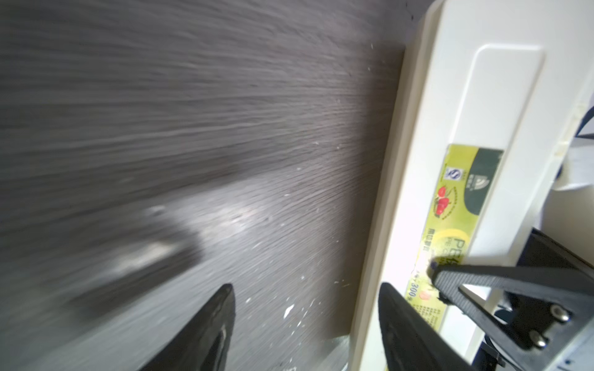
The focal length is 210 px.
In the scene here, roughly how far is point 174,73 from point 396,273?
175mm

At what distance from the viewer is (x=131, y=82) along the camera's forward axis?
0.068 metres

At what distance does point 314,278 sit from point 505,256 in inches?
5.25

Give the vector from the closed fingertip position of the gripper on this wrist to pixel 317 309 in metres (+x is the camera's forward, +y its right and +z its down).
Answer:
(0.103, 0.016, 0.065)

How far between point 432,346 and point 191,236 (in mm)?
98

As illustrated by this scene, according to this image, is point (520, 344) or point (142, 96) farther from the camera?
point (520, 344)

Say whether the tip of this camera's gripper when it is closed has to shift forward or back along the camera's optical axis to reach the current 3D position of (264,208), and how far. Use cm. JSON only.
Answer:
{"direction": "forward", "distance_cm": 2.5}

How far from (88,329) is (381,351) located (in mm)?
213

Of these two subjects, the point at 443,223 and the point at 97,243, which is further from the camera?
the point at 443,223

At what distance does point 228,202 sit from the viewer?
10.4 centimetres

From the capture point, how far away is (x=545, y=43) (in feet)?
0.333

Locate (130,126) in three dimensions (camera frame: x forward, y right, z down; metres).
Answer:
(0.071, -0.058, -0.017)

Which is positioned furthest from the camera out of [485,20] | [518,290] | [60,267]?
[518,290]

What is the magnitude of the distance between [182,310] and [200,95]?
0.096 meters

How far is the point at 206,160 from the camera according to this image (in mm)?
91

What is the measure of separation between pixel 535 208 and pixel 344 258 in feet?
0.464

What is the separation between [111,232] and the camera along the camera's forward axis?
0.247ft

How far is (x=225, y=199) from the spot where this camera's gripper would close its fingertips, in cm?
5.6

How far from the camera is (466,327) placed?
0.161 metres

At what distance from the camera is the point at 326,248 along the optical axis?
17.9 cm

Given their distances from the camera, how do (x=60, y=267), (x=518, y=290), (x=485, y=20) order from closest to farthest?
(x=60, y=267), (x=485, y=20), (x=518, y=290)

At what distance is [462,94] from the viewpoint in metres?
0.116

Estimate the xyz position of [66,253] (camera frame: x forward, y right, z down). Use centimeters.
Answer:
(6.9, -7.8, 2.3)

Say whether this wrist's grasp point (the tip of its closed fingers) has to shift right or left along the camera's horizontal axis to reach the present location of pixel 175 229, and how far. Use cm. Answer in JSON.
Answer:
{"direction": "left", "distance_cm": 5.5}

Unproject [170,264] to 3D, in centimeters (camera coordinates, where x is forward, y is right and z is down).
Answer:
(9.3, -5.8, 3.6)

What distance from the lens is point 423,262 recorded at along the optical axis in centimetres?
14.9

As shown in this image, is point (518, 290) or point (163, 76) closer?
point (163, 76)
